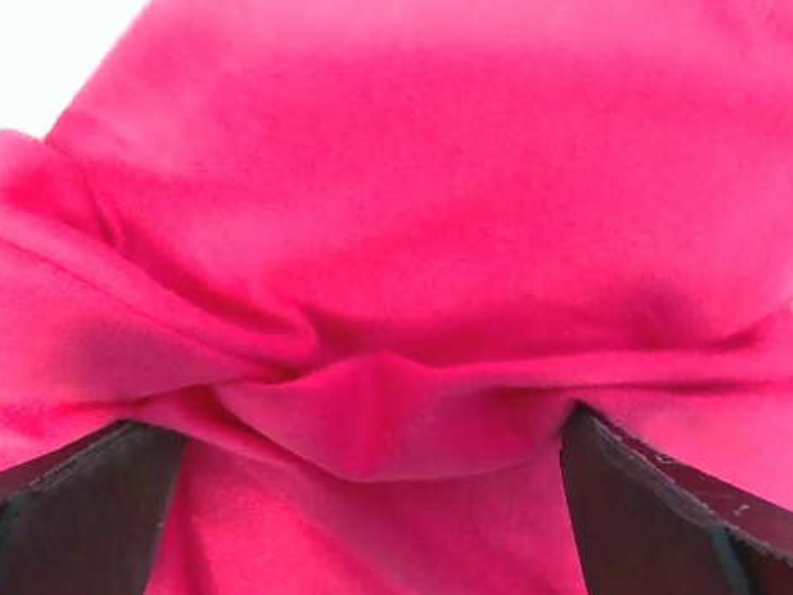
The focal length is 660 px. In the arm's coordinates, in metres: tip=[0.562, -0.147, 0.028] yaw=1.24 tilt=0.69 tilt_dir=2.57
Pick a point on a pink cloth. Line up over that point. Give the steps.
Pink cloth: pixel (394, 195)
Where the gripper would land: (368, 417)
Error right in the image ≈ 0.004 m
Error up in the image ≈ 0.049 m
Image right, in the arm's axes = (cos(yaw), sin(yaw)) = (cos(1.24), sin(1.24)) = (0.325, 0.946)
Image up, in the arm's axes = (-sin(yaw), cos(yaw)) = (-0.946, 0.325)
Move = error right * image right + error up * image up = 0.004 * (0.325, 0.946) + 0.049 * (-0.946, 0.325) = (-0.045, 0.020) m
Target = tip + move = (0.562, -0.147) + (-0.045, 0.020) = (0.517, -0.127) m
Distance to move = sqrt((-0.045)^2 + 0.020^2) = 0.049 m
Lined up before moving (within 0.02 m)? 0.049 >= 0.02, so no
